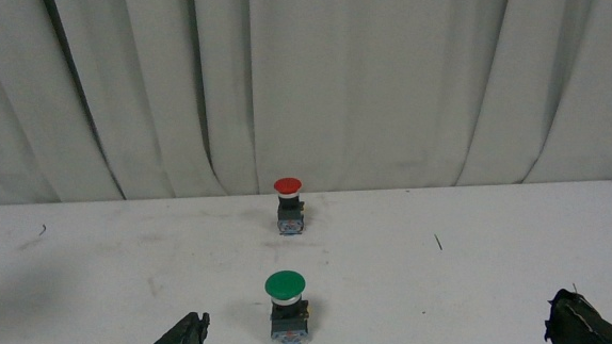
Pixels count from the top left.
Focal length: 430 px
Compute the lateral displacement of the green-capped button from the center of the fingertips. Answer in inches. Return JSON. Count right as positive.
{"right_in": -1.8}
